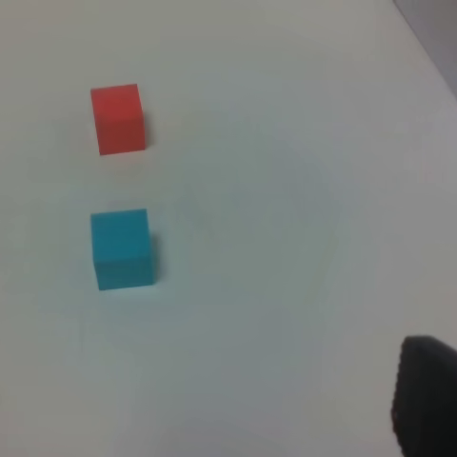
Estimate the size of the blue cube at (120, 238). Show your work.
True size ≈ 5.6 cm
Edge pixels: (118, 212), (125, 287)
Size in the image = √((125 − 118)² + (287 − 212)²) = 75 px
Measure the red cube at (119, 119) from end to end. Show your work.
True size ≈ 5.5 cm
Edge pixels: (115, 87), (123, 151)
Size in the image = √((123 − 115)² + (151 − 87)²) = 64 px
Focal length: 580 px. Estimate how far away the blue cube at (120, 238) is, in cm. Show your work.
Distance = focal length × true size / size in the image = 580 × 5.6 / 75 = 43.3 cm
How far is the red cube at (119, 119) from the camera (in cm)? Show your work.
Distance = focal length × true size / size in the image = 580 × 5.5 / 64 = 49.8 cm
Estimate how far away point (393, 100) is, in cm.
56.7
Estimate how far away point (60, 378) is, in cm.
38.8
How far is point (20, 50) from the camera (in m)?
0.61
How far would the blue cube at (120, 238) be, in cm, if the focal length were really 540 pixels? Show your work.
Distance = focal length × true size / size in the image = 540 × 5.6 / 75 = 40.3 cm
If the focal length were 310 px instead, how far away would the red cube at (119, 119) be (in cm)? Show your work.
Distance = focal length × true size / size in the image = 310 × 5.5 / 64 = 26.6 cm
